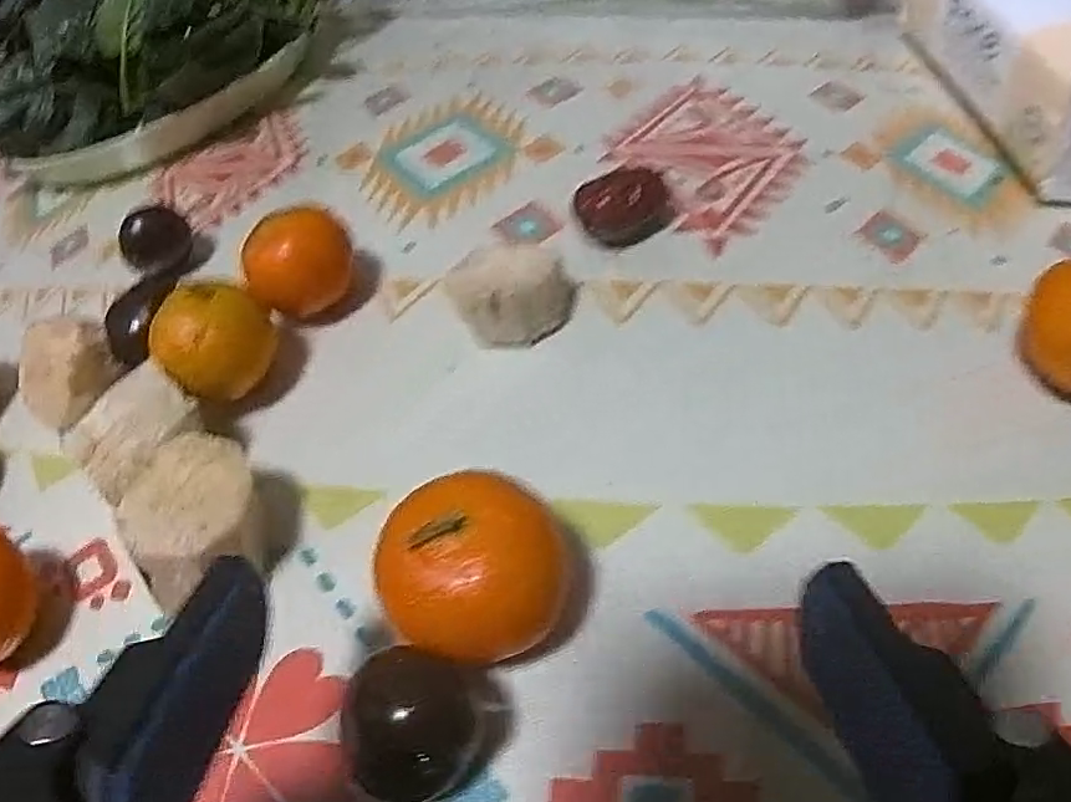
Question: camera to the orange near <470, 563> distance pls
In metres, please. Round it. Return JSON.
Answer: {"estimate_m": 0.12}

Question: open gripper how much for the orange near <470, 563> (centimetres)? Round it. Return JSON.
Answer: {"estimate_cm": 3}

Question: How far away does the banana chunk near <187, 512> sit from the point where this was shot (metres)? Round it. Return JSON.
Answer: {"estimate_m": 0.14}

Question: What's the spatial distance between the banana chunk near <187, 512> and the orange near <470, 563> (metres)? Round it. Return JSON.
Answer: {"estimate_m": 0.06}

